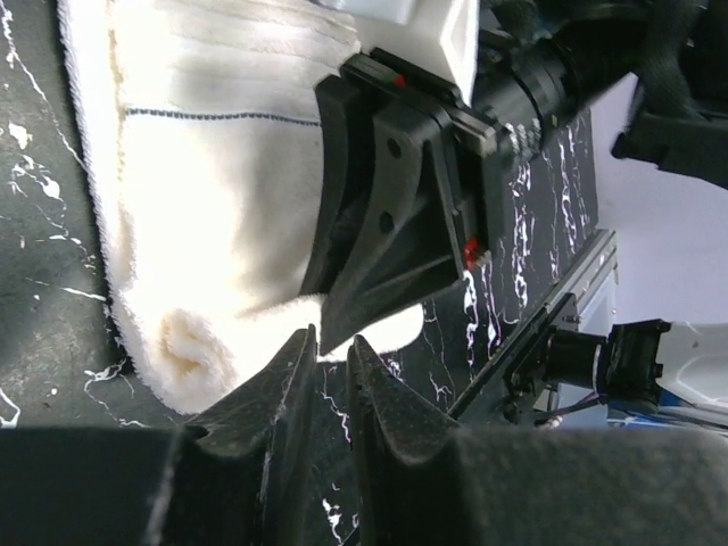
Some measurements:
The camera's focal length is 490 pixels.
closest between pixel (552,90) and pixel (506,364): Pixel (552,90).
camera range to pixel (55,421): 0.192 m.
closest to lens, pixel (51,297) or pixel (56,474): Pixel (56,474).
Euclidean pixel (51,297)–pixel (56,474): 0.190 m.
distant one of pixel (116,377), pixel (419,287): Pixel (419,287).
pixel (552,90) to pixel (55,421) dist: 0.249 m.
